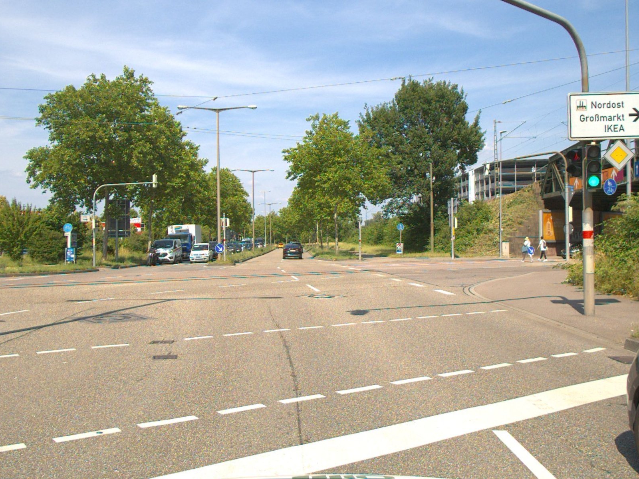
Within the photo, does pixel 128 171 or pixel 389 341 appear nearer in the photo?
pixel 389 341

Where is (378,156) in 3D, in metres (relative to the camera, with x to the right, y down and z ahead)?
(6.36, -8.47, 69.31)

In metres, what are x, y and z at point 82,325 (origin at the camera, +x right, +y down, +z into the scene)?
(-4.15, 1.43, 11.24)

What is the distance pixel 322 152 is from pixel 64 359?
5080 centimetres

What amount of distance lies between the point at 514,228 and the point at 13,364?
54.0 metres

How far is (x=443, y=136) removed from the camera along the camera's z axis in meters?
63.6

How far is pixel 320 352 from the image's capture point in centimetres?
858

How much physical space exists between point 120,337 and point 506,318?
7.04 metres

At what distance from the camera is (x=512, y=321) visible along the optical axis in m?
11.9

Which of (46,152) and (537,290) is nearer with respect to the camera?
(537,290)

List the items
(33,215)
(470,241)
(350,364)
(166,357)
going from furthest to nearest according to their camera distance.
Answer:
(470,241) → (33,215) → (166,357) → (350,364)

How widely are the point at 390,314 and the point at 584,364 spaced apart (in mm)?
5169

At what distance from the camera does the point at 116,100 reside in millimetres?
45420

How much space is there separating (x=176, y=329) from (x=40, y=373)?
3.55 meters

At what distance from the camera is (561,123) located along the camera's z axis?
12.3 m

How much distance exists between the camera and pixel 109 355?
327 inches

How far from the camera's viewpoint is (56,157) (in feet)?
145

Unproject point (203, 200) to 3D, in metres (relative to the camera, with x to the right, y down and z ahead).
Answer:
(-14.00, -4.47, 77.51)

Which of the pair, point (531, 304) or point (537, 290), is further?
point (537, 290)

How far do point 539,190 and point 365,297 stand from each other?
49.8m

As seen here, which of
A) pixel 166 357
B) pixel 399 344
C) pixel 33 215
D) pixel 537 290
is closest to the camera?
pixel 166 357

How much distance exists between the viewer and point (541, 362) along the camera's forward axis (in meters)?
7.93

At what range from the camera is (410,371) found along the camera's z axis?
24.3 ft
